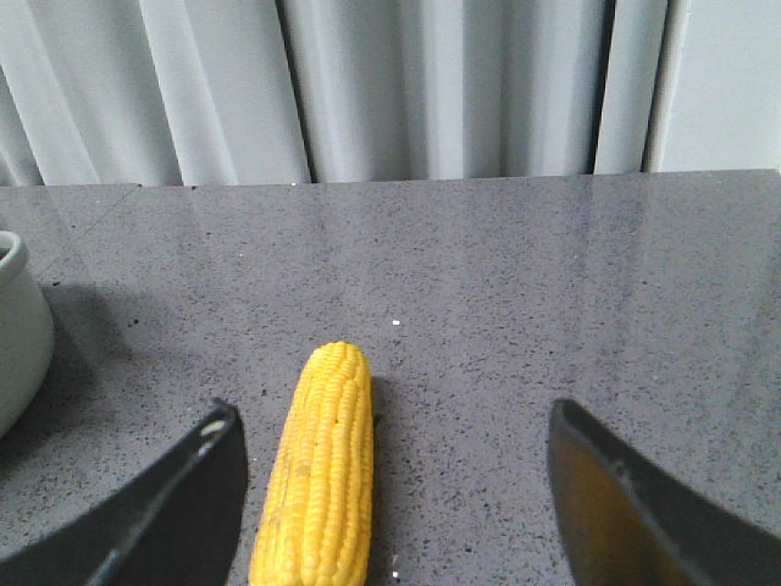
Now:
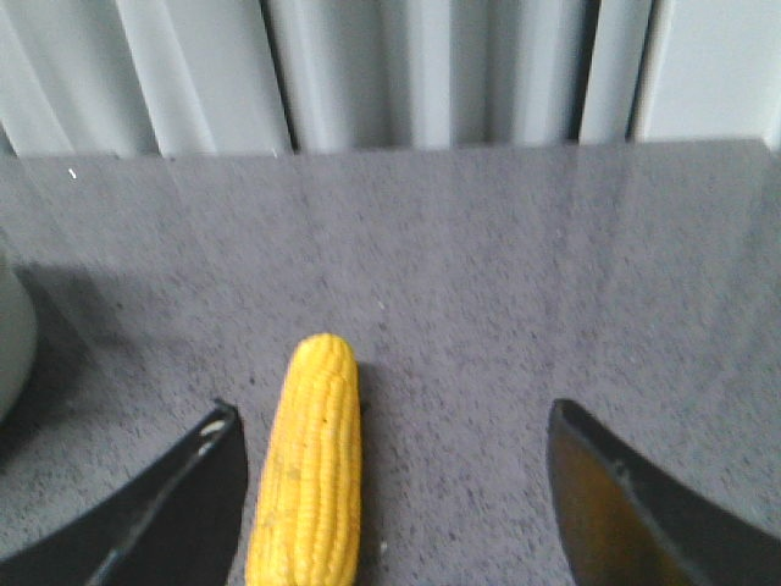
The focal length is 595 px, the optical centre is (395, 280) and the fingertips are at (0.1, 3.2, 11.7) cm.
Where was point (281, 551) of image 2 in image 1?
[287, 546]
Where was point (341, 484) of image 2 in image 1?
[351, 482]
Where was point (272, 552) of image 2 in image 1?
[278, 547]
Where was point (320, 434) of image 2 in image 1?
[331, 433]
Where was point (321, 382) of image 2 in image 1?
[334, 385]
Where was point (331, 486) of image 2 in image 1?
[341, 484]
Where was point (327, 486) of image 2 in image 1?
[337, 483]
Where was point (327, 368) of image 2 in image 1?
[340, 371]
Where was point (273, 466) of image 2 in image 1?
[282, 464]
